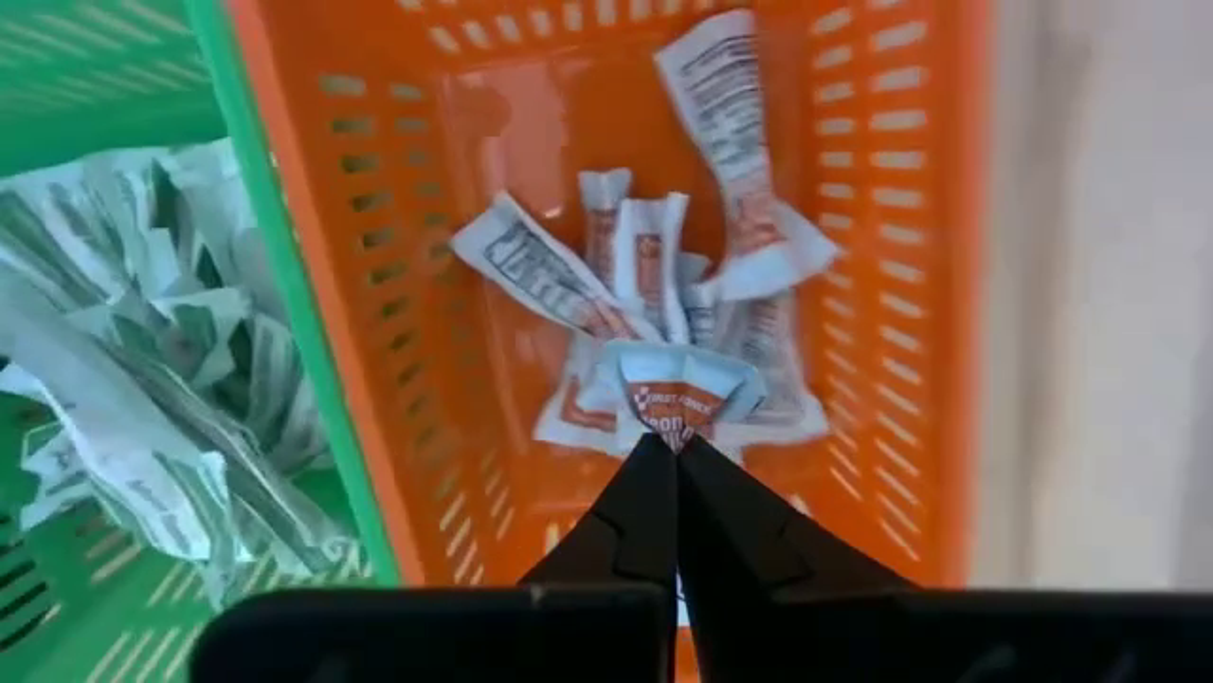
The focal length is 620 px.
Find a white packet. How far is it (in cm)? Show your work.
Pixel: (506, 247)
Opposite edges: (476, 219), (609, 337)
Apparent size = sqrt((609 - 476)^2 + (337 - 219)^2) = 178 px
Physical size ≈ 4.3 cm
Distance = focal length * physical size / apparent size = 620 * 4.3 / 178 = 15.0 cm
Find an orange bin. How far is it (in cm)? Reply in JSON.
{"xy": [440, 103], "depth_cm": 14.2}
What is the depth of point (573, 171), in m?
0.15
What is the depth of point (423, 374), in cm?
12.9
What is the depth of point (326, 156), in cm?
10.3
